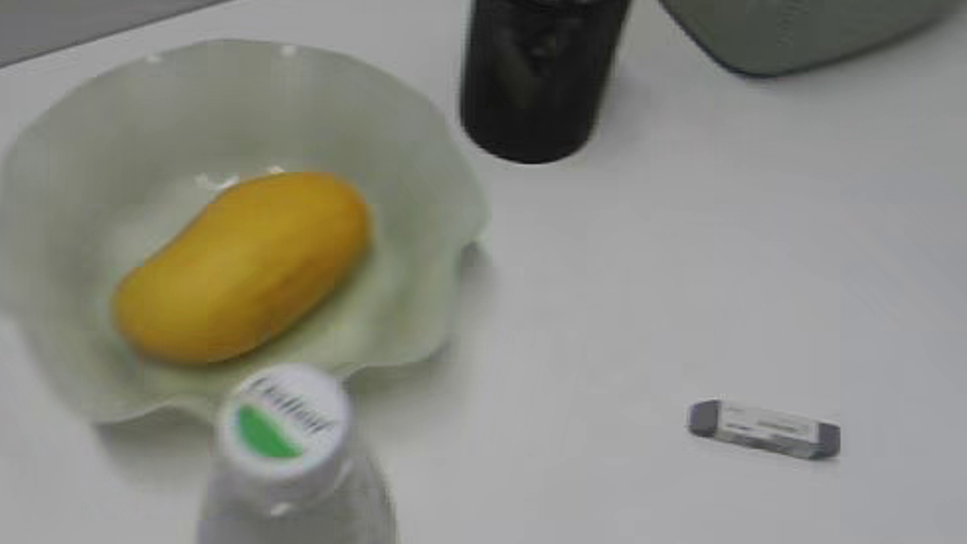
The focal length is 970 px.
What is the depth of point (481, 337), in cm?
46.1
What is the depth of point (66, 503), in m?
0.401
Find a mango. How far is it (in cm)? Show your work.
Pixel: (269, 248)
Edges: (148, 355), (346, 182)
Size in pixels = sqrt((346 - 148)^2 + (355 - 182)^2) = 263 px
Physical size: about 11.7 cm
Depth = focal length * physical size / size in pixels = 970 * 11.7 / 263 = 43.2 cm
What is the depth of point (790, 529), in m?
0.421
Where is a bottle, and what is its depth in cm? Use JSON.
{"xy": [295, 529], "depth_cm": 26.3}
